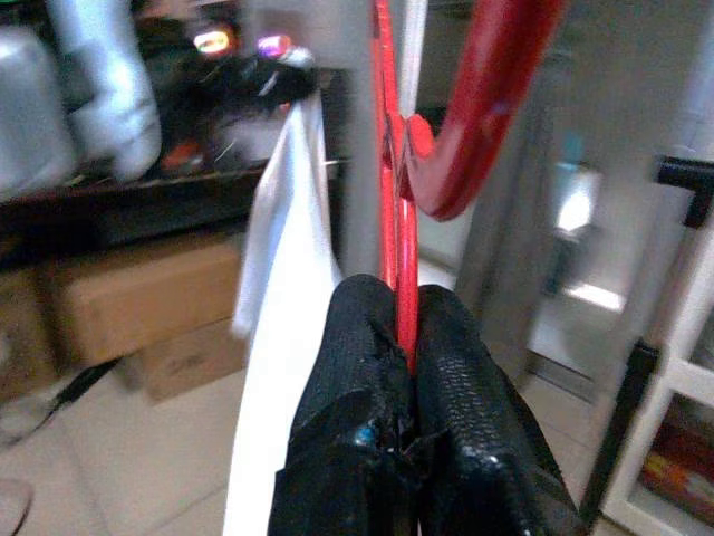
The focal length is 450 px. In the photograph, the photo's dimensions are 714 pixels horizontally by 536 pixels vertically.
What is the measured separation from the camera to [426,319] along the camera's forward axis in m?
0.08

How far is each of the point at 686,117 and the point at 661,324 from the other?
2.838ft

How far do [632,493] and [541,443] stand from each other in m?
1.13

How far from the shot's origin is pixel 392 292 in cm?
8.7

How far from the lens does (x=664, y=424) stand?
90.3 cm

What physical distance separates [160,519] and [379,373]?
106.4 centimetres

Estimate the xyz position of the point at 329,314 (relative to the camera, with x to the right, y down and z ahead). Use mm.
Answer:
(-5, 9, 81)

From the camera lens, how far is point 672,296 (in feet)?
1.36

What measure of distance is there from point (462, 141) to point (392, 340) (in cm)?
3.1

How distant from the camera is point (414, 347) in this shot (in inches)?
2.92

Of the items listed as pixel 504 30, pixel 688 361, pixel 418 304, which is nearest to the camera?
pixel 504 30

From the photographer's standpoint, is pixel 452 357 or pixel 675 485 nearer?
pixel 452 357

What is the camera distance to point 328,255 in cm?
24.3

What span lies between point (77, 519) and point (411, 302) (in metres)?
1.11

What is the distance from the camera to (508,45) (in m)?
0.05

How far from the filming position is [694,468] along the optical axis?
3.095 ft

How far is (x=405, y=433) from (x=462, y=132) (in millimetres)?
41

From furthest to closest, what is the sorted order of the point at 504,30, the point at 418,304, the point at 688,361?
the point at 688,361 > the point at 418,304 > the point at 504,30

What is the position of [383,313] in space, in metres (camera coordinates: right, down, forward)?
(0.005, 0.009, 0.078)

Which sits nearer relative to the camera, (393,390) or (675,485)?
(393,390)

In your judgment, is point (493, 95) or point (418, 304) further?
point (418, 304)

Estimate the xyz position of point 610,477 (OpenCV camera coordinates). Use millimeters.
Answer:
(280, 239, 497)

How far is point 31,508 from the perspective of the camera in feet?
2.98
